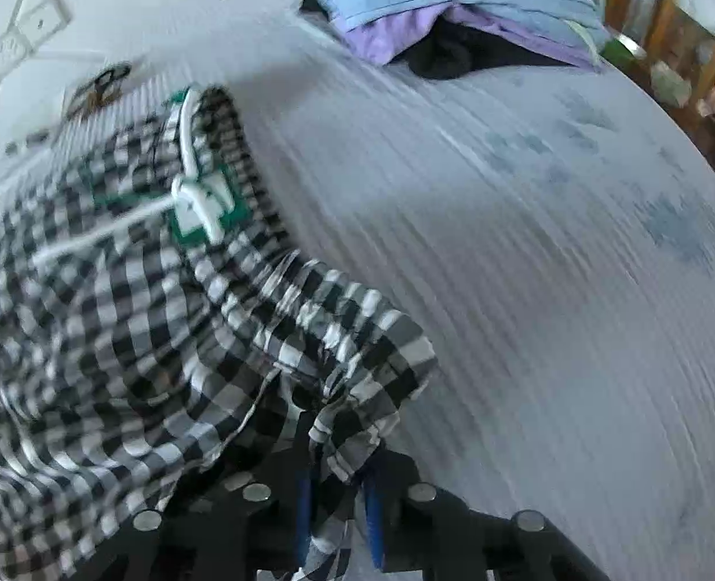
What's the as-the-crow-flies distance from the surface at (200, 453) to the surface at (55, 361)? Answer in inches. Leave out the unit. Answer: 4.1
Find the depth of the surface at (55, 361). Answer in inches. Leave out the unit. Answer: 5.5
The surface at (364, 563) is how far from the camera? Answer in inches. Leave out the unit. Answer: 4.4
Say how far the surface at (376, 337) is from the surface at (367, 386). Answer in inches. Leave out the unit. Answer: 0.7
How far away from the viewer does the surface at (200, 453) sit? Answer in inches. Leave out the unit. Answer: 4.8
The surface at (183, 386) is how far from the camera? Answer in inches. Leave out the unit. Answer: 5.5
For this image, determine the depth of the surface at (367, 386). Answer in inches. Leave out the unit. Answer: 4.4
